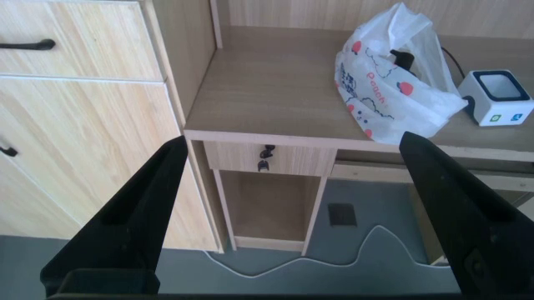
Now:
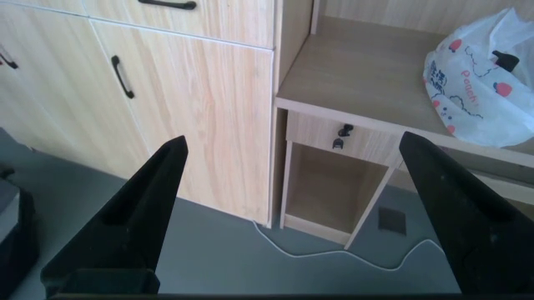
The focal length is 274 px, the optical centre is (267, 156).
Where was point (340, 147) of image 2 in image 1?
[266, 168]
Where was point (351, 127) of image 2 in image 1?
[273, 147]
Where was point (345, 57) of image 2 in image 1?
[255, 69]
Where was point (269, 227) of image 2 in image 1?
[221, 252]
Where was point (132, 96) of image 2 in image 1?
[14, 153]
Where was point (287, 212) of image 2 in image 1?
[236, 234]
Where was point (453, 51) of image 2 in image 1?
[355, 53]
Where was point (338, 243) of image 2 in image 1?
[295, 251]
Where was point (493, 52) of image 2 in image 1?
[391, 51]
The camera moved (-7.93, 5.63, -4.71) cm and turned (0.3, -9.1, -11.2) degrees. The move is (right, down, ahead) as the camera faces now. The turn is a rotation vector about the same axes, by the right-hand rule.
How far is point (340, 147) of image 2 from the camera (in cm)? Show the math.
Same point in image 1: (266, 168)
Lens distortion: small
Corrected for the turn = (266, 168) rotated by (-0.3, 9.1, 11.2) degrees = (307, 173)
Disparity in x = 307 - 340 = -33 px
Pixels from centre = 307 - 267 = 40 px
Depth = (focal length * move right - pixels from centre * move ahead) / disparity = (274 * (-7.93) - 40 * (-4.71)) / (-33) = (-2172.82 - (-188.4)) / (-33) = -1984.42 / (-33) = 60.1 cm
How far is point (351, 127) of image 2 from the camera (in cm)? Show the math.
Same point in image 1: (273, 147)
Lens distortion: small
Corrected for the turn = (273, 147) rotated by (-0.3, 9.1, 11.2) degrees = (318, 154)
Disparity in x = 318 - 351 = -33 px
Pixels from centre = 318 - 267 = 51 px
Depth = (focal length * move right - pixels from centre * move ahead) / disparity = (274 * (-7.93) - 51 * (-4.71)) / (-33) = (-2172.82 - (-240.21)) / (-33) = -1932.61 / (-33) = 58.6 cm
